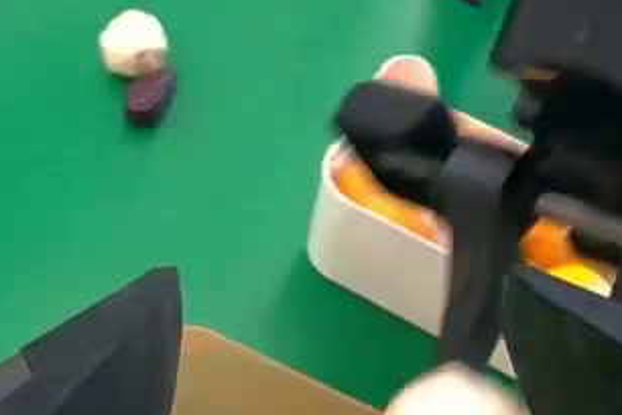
(1) Is a finger opening of 10 centimeters wide enough for the whitish garlic bulb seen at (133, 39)? True or false?
Solution: True
(2) Would moving the whitish garlic bulb left or right bring it to the horizontal centre of the image?
Solution: Right
